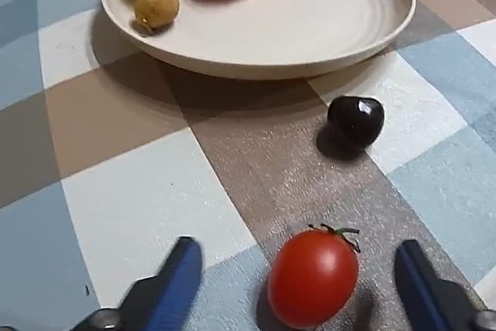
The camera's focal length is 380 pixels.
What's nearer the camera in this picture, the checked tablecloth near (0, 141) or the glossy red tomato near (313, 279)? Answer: glossy red tomato
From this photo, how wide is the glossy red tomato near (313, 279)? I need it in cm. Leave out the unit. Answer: 2.9
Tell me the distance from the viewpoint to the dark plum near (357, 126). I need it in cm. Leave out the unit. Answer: 16.0
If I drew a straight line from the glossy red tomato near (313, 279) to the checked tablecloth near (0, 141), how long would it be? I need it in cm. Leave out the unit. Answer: 16.9
